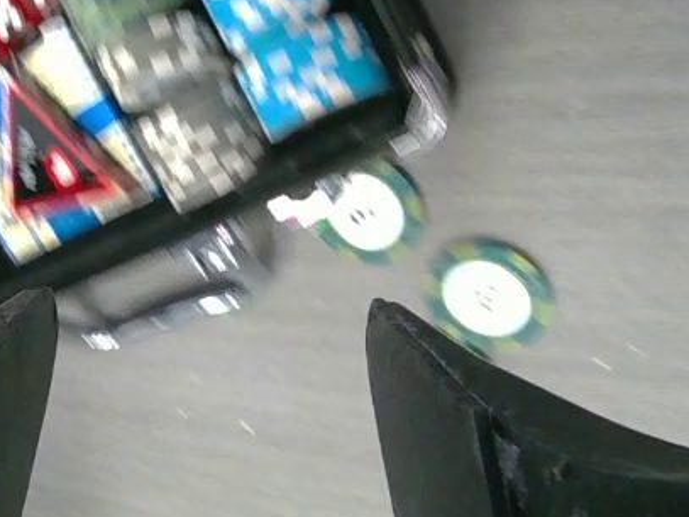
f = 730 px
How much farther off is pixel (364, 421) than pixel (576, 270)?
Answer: 5.6 cm.
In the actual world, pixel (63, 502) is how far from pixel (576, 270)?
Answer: 31.2 cm.
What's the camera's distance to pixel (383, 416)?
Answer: 13.7 cm.
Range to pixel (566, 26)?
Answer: 21.6 cm.
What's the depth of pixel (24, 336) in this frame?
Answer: 12.1 cm.
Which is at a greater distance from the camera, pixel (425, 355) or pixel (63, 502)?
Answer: Pixel (63, 502).
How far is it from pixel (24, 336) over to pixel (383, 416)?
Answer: 6.6 cm.
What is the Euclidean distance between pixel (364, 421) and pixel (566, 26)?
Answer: 16.5 cm.
